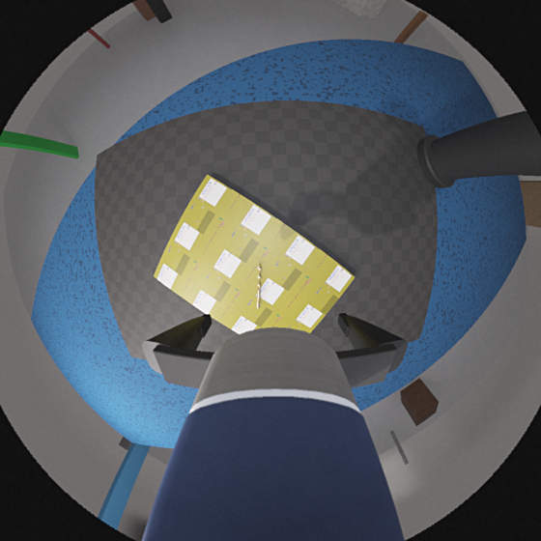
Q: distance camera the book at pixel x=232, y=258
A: Depth: 21.6 centimeters.
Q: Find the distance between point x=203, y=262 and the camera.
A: 21.7 centimeters or so.
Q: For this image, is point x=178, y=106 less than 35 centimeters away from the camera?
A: Yes
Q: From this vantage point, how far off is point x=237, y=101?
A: It's about 17.5 centimeters away.
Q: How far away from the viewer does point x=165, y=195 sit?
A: Point x=165, y=195 sits about 20.5 centimeters away.
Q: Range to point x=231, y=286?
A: Roughly 22.4 centimeters.
